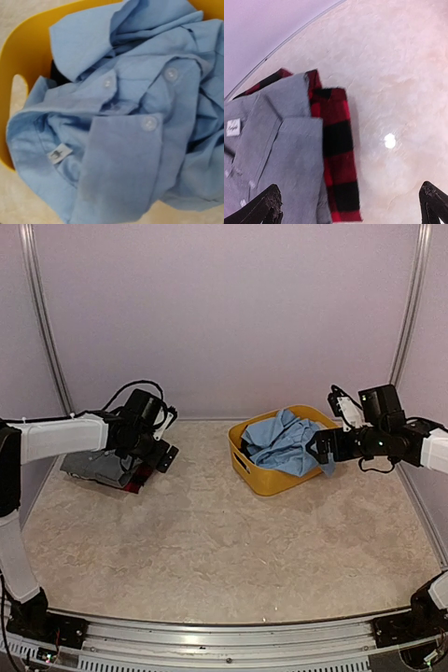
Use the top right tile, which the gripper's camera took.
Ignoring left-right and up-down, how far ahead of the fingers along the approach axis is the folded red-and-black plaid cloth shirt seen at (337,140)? Something like 103 mm.
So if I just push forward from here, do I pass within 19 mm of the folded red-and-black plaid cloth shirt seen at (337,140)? No
